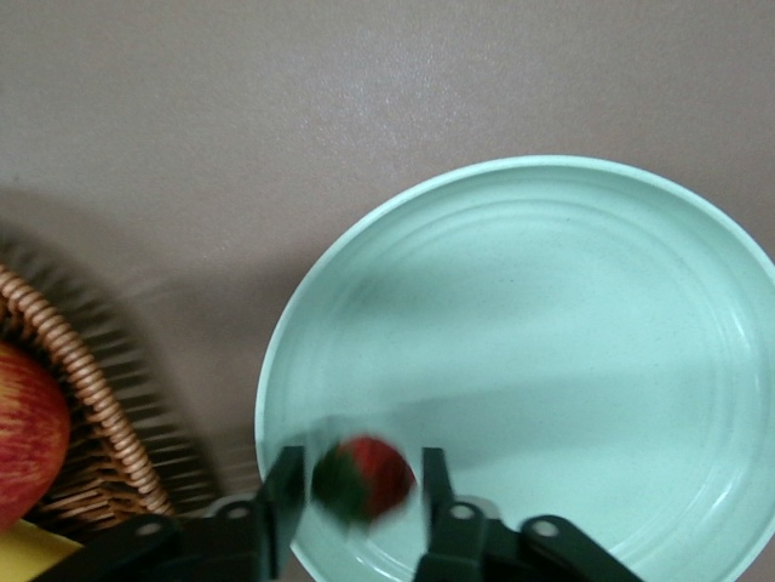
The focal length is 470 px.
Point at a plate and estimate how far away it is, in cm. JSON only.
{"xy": [555, 320], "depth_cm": 17.9}
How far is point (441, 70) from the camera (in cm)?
16.5
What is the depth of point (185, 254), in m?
0.179
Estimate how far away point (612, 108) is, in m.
0.167
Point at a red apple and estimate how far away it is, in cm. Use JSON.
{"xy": [33, 406], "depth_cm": 15.0}
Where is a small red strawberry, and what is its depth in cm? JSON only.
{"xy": [361, 479], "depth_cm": 15.3}
